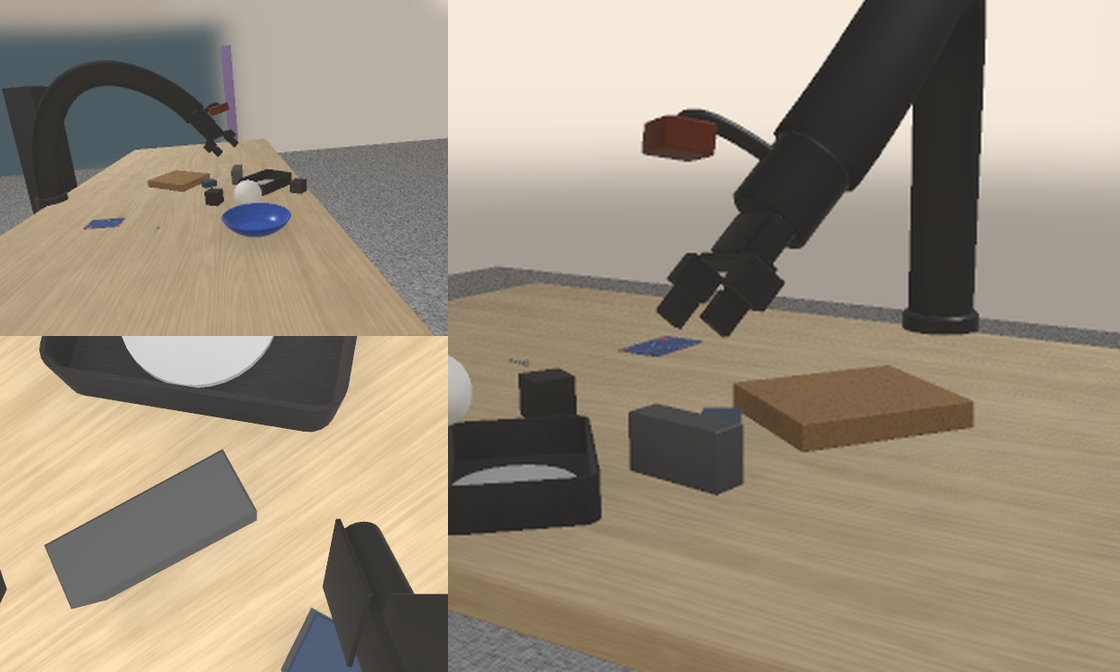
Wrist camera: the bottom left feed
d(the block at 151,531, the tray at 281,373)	108 mm
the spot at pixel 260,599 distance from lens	219 mm
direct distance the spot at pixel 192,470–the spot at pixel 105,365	96 mm
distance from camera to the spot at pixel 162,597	222 mm
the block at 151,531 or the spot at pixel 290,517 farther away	the spot at pixel 290,517
